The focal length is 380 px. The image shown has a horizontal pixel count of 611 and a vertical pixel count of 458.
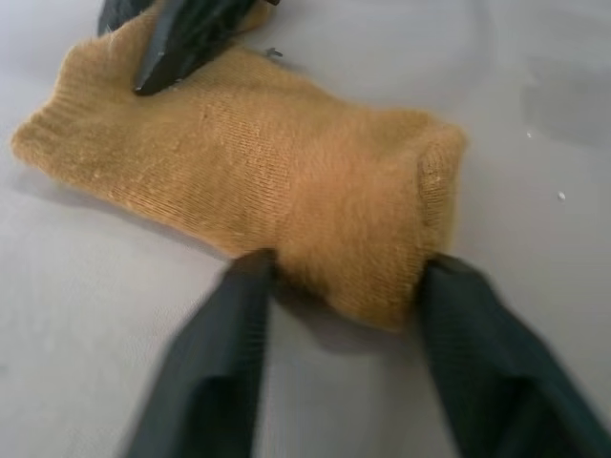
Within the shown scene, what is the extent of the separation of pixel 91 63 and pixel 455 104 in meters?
0.13

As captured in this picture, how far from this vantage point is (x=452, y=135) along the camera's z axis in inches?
4.28

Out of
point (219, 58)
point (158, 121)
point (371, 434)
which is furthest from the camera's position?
point (219, 58)

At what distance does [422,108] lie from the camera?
0.13m

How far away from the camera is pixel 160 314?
0.311 feet

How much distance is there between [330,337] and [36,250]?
8.7cm

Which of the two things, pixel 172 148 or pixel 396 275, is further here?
pixel 172 148

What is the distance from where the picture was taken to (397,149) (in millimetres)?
111

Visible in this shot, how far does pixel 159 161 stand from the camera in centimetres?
11.5

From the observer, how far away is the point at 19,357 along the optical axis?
8.9 centimetres

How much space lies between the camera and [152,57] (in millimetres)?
135

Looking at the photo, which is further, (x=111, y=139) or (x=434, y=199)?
(x=111, y=139)

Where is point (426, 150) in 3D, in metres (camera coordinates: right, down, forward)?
(0.032, -0.022, 0.101)

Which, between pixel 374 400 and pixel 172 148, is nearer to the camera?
pixel 374 400

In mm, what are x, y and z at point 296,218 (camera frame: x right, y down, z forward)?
(-3, -4, 101)

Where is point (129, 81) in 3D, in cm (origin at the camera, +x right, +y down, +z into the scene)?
(-6.5, -5.6, 13.7)

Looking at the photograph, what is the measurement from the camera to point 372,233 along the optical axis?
8.8 cm

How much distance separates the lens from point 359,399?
3.29 inches

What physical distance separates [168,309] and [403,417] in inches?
2.42

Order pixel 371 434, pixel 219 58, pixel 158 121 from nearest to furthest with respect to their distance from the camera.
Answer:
pixel 371 434, pixel 158 121, pixel 219 58

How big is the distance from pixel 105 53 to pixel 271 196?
86 millimetres

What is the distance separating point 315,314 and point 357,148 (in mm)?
50

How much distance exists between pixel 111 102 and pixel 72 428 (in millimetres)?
105
